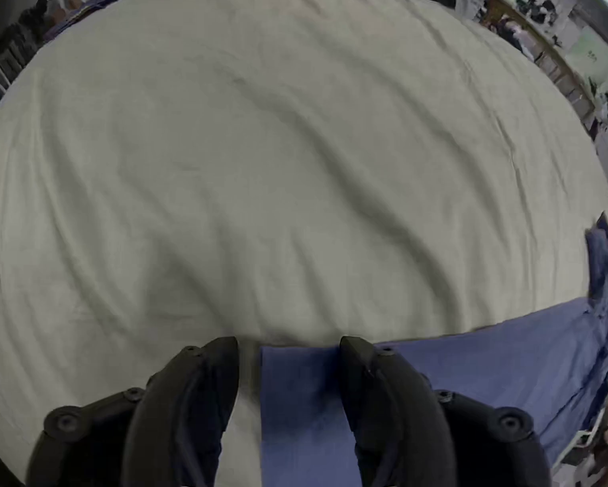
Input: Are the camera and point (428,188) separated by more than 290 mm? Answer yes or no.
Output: no
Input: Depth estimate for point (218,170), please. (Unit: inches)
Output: 5.6 in
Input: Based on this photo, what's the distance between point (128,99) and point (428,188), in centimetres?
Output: 26.9 cm
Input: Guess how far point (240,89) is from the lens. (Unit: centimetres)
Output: 14.8 cm
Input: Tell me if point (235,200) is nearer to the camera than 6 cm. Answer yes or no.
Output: no
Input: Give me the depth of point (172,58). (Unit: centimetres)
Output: 13.9 cm
